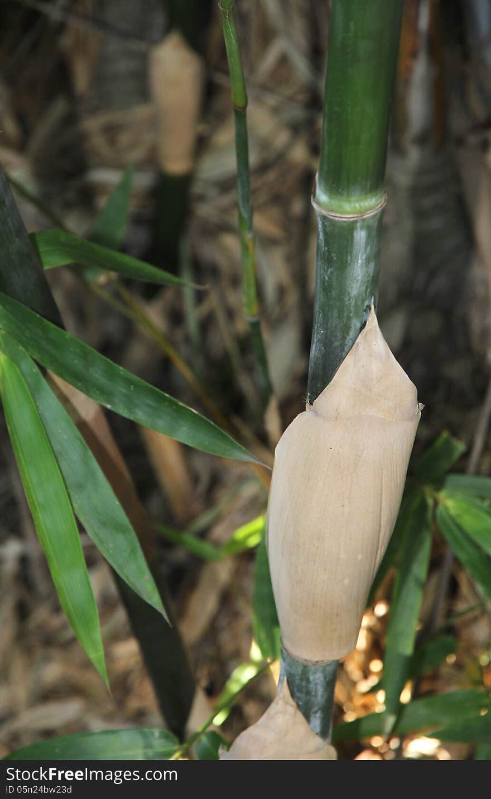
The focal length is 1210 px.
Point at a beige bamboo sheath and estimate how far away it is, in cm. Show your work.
Pixel: (339, 498)
Opposite edges: (301, 658), (372, 308)
Apparent span = √((372 - 301)² + (658 - 308)²) = 357 px
Physical span ≈ 22.9 cm
Distance = focal length · physical span / apparent span = 1210 · 22.9 / 357 = 77.6 cm
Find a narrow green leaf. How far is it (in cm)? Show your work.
Pixel: (405, 606)
Opposite edges: (386, 731), (424, 496)
Apparent span = √((424 - 386)² + (731 - 496)²) = 238 px
Physical span ≈ 20.8 cm
Distance = focal length · physical span / apparent span = 1210 · 20.8 / 238 = 105.7 cm
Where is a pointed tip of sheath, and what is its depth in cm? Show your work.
Pixel: (369, 382)
Opposite edges: (355, 415), (374, 308)
Apparent span = √((374 - 355)² + (415 - 308)²) = 109 px
Physical span ≈ 6.7 cm
Distance = focal length · physical span / apparent span = 1210 · 6.7 / 109 = 74.4 cm
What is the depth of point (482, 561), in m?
1.020
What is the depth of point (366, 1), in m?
0.671
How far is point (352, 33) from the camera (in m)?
0.682
